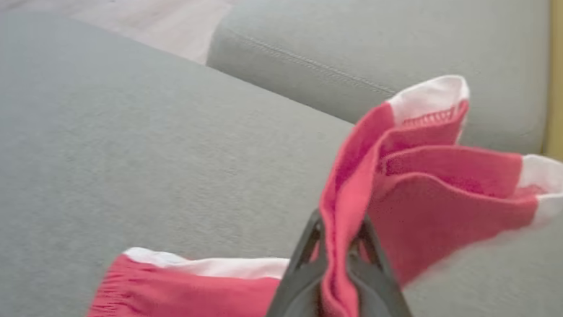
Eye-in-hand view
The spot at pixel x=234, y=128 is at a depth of 0.39m.
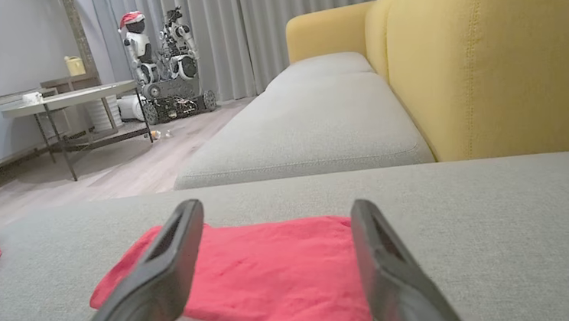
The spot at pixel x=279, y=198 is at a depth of 0.49m.
